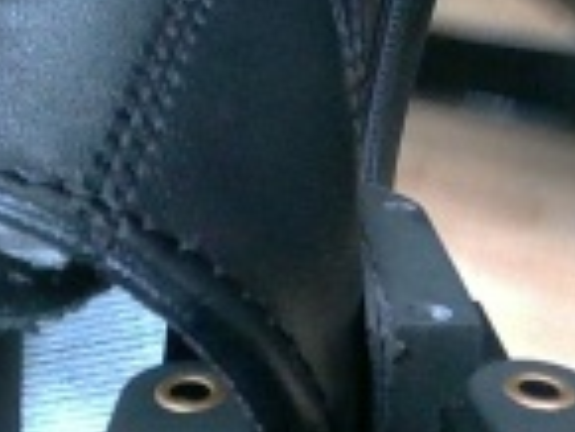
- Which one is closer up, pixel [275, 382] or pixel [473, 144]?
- Pixel [275, 382].
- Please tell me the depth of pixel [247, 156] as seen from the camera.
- I'd estimate 0.080 m.
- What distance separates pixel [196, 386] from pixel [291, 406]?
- The distance is about 0.009 m.
